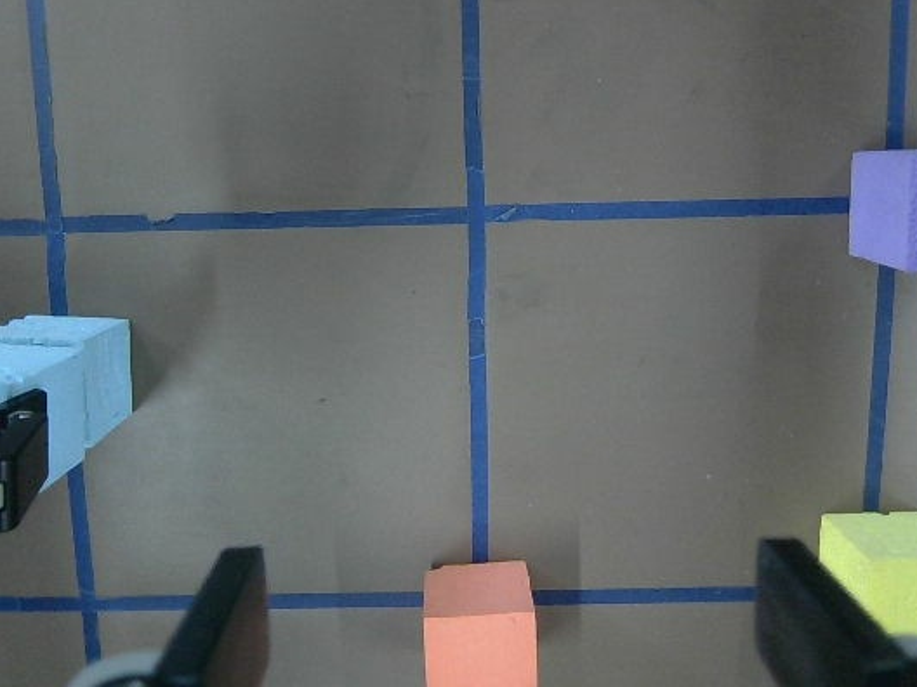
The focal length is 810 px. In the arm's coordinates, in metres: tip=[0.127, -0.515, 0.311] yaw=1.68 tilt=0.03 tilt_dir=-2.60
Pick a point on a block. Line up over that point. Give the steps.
Block: at (480, 613)
Going straight down, the gripper lands at: (475, 323)
Gap right in the picture: about -0.002 m
Gap up in the picture: about -0.154 m
Picture right, in the arm's axes = (cos(yaw), sin(yaw)) = (cos(1.68), sin(1.68)) = (-0.109, 0.994)
Picture up, in the arm's axes = (-sin(yaw), cos(yaw)) = (-0.994, -0.109)
Move = gap right * picture right + gap up * picture up = -0.002 * (-0.109, 0.994) + (-0.154) * (-0.994, -0.109) = (0.153, 0.015) m
Target = tip + move = (0.127, -0.515) + (0.153, 0.015) = (0.280, -0.500) m
Distance to move = sqrt(0.153^2 + 0.015^2) = 0.154 m
Lined up before the move (within 0.02 m)? 0.154 >= 0.02, so no
